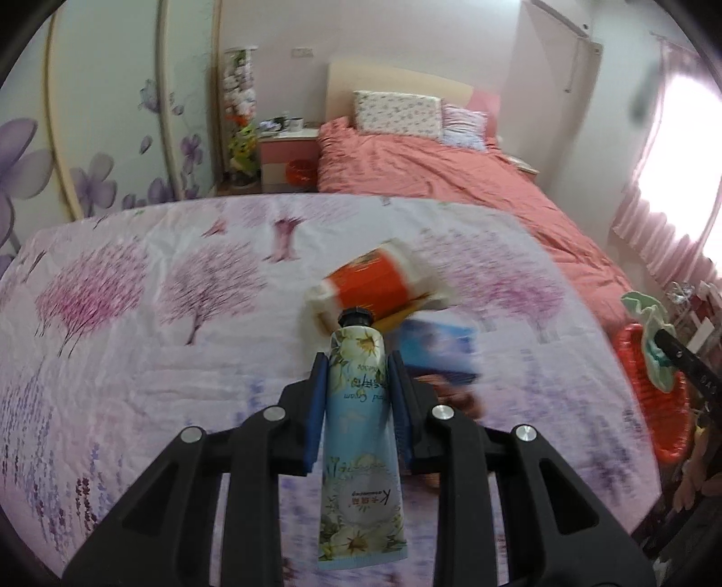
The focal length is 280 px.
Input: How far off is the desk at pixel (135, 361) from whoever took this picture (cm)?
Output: 19.0 centimeters
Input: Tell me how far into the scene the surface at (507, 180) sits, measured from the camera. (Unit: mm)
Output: 1474 millimeters
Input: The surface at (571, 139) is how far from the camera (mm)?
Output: 2012 millimeters
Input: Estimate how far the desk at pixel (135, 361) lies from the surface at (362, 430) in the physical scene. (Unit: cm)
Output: 23.2 centimeters
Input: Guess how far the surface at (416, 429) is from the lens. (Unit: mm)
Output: 71 millimeters
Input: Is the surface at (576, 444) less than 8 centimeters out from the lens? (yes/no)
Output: No
